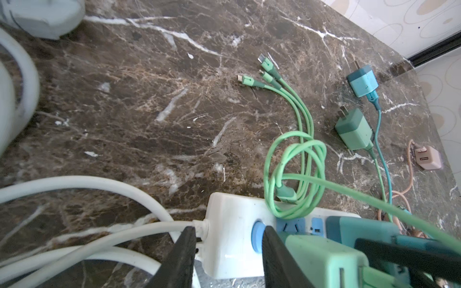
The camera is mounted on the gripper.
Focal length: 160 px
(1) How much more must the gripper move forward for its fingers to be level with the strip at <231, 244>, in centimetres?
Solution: 1.0 cm
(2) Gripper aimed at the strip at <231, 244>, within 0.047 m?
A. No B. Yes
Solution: B
